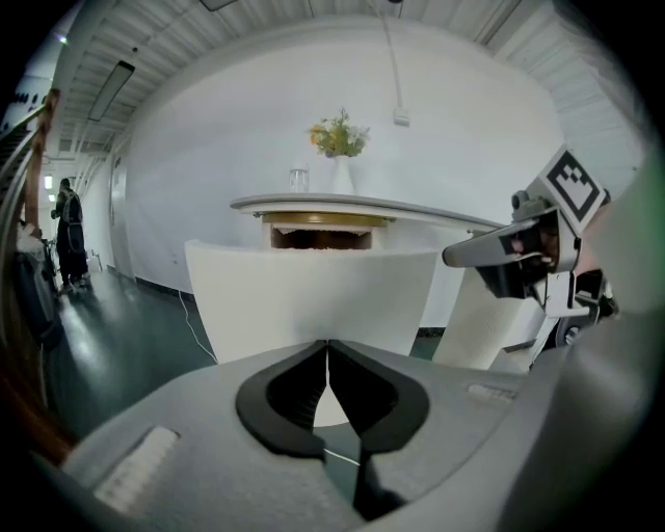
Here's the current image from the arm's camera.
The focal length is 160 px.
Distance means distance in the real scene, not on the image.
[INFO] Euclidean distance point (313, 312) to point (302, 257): 4 cm
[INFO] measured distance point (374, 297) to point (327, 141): 58 cm
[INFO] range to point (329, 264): 11 cm
